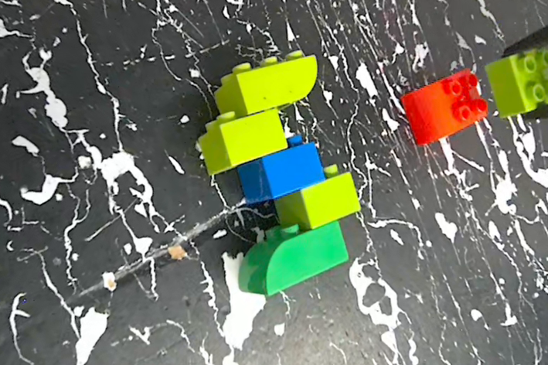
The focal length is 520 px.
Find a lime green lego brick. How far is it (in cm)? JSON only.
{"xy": [270, 86], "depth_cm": 25.0}
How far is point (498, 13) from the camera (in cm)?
38.4
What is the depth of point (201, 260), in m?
0.252
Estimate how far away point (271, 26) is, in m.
0.294
